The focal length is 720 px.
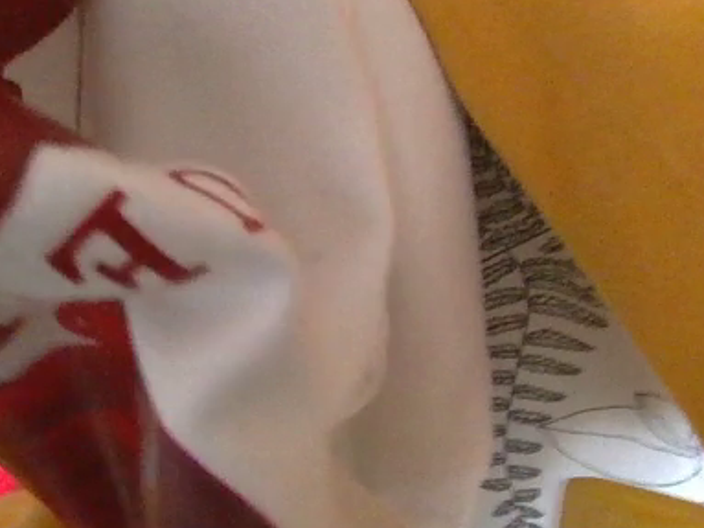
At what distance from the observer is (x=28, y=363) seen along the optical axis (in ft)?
0.216

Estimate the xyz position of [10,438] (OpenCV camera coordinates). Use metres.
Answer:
(-0.033, 0.017, 0.068)

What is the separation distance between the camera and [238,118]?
0.282ft

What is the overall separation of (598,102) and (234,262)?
0.167ft

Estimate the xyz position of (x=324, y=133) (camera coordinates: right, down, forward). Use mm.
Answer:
(-3, -16, 86)

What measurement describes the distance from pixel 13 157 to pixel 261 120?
0.033 m

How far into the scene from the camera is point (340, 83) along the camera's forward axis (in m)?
0.086

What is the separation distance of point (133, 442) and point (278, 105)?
0.042 meters

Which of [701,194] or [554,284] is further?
[554,284]

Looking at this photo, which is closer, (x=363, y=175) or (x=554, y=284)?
(x=363, y=175)

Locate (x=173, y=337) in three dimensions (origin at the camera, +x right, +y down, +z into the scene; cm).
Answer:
(-1.6, 0.7, 6.6)

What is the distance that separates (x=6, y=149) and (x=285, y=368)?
0.032 meters

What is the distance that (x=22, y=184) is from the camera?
59mm

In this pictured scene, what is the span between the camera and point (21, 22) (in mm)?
73

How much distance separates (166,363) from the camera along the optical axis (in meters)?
0.066

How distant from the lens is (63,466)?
71mm

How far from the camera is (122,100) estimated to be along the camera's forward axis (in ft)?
0.279

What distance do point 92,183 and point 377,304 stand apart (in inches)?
1.56

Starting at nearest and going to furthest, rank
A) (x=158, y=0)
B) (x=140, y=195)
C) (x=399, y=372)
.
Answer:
(x=140, y=195), (x=158, y=0), (x=399, y=372)

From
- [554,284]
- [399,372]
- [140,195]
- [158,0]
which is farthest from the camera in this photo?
[554,284]

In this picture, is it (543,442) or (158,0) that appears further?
(543,442)

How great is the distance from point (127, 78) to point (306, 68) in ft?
0.071

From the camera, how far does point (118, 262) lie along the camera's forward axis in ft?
0.205
